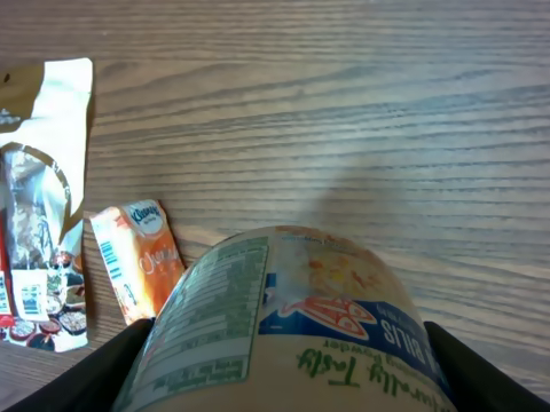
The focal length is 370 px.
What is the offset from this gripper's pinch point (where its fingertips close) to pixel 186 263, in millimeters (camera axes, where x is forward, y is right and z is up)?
(189, -70, -9)

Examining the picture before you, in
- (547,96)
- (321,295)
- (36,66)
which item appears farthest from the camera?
(36,66)

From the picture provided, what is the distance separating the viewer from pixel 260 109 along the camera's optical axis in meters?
0.26

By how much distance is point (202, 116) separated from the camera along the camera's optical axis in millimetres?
272

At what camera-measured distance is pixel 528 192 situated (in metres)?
0.22

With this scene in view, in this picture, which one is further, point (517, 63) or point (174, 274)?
point (174, 274)

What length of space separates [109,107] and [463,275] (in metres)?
0.28

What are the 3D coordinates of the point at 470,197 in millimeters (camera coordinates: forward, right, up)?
(229, 124, 5)

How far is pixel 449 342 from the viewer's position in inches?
3.04

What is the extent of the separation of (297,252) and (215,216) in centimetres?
19.3

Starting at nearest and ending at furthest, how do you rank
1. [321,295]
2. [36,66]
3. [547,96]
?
[321,295], [547,96], [36,66]

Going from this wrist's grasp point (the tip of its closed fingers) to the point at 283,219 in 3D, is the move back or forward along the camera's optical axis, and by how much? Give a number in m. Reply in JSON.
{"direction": "forward", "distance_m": 0.165}

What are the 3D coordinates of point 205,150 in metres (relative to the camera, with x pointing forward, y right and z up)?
(0.273, -0.050, 0.041)

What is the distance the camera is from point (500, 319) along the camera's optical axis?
0.750 feet

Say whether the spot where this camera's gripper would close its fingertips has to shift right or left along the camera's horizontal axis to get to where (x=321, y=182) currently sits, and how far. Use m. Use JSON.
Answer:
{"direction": "right", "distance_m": 0.028}

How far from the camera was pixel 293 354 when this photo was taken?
6.1 cm

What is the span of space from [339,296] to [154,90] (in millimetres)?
253

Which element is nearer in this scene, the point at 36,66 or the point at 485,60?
the point at 485,60

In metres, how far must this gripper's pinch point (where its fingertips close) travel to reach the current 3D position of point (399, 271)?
0.17

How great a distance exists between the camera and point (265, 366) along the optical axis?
2.33 inches

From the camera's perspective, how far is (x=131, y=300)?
23.4 centimetres

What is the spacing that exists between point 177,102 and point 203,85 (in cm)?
2.4

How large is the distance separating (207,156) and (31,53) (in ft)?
0.58

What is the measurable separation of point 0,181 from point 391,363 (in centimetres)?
31.7

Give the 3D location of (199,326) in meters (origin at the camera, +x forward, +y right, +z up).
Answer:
(0.071, -0.014, -0.023)

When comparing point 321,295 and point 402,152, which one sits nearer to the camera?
point 321,295

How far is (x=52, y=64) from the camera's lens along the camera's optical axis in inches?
11.78
